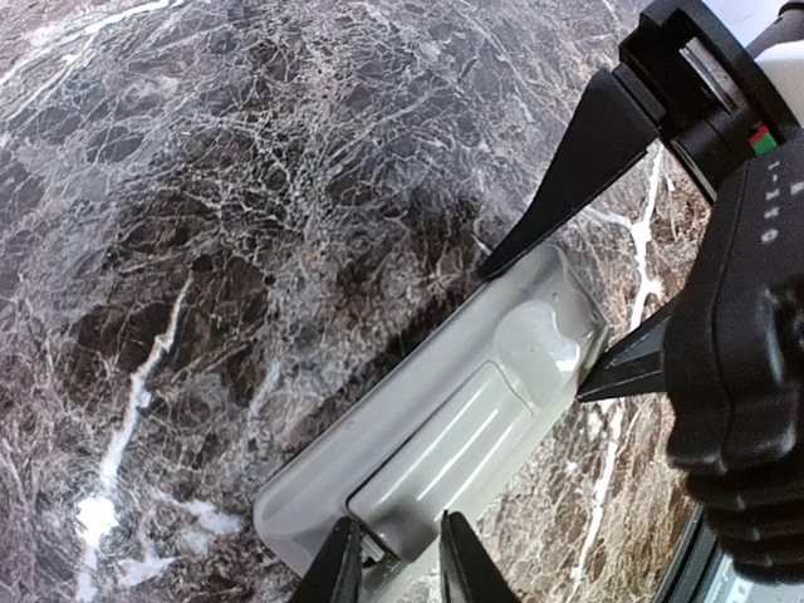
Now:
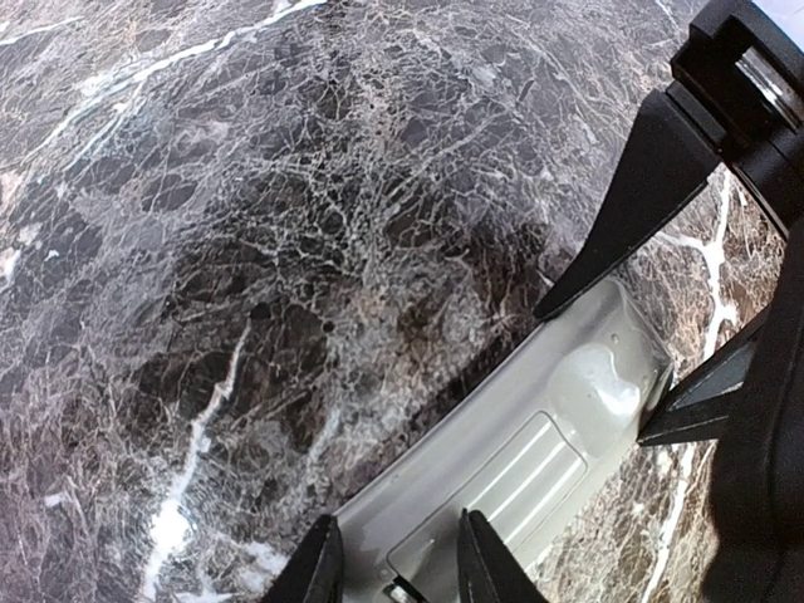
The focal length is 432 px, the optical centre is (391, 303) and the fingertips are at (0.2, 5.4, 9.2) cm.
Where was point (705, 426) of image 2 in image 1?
[642, 380]
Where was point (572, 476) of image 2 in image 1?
[518, 425]
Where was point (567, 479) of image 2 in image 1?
[513, 428]
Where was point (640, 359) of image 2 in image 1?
[578, 319]
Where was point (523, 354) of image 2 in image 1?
[471, 308]
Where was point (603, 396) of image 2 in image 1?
[546, 350]
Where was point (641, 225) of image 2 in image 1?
[584, 189]
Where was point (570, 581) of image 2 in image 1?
[510, 537]
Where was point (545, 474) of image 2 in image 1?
[496, 422]
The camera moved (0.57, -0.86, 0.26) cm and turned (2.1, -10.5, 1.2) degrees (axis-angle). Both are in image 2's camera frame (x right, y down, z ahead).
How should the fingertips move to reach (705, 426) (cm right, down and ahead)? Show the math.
In image 1: (642, 380)
Lens distortion: too large to triangulate
Depth by eye ≈ 9.4 cm
Right of the camera ≈ 8.7 cm
Down from the camera ≈ 3.4 cm
From the fingertips = (right, down, depth) - fingertips = (8.7, 3.4, 9.4) - (0.2, 5.4, 9.2) = (8.5, -2.0, 0.2) cm
Between the fingers? no
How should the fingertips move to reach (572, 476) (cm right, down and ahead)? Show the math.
In image 1: (518, 425)
Lens distortion: too large to triangulate
Depth by eye ≈ 10.5 cm
Right of the camera ≈ 5.0 cm
Down from the camera ≈ 4.8 cm
From the fingertips = (right, down, depth) - fingertips = (5.0, 4.8, 10.5) - (0.2, 5.4, 9.2) = (4.8, -0.6, 1.3) cm
Between the fingers? maybe
